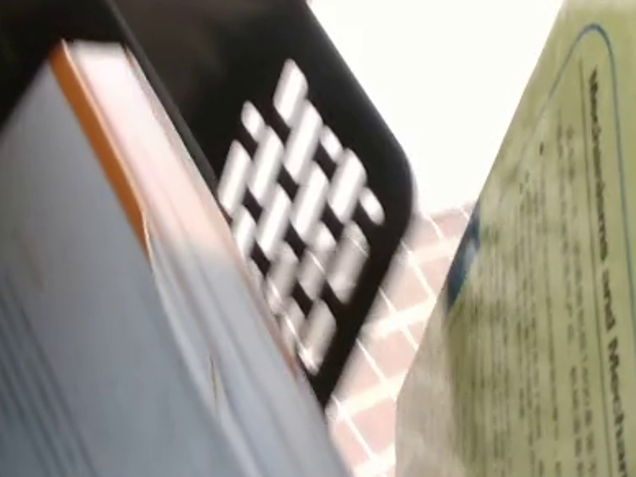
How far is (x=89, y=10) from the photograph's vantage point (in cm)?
28.4

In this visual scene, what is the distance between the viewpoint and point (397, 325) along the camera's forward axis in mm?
775

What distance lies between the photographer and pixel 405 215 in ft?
1.14

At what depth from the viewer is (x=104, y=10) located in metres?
0.28

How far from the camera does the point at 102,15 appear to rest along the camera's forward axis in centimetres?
28.2

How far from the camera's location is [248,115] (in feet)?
1.25
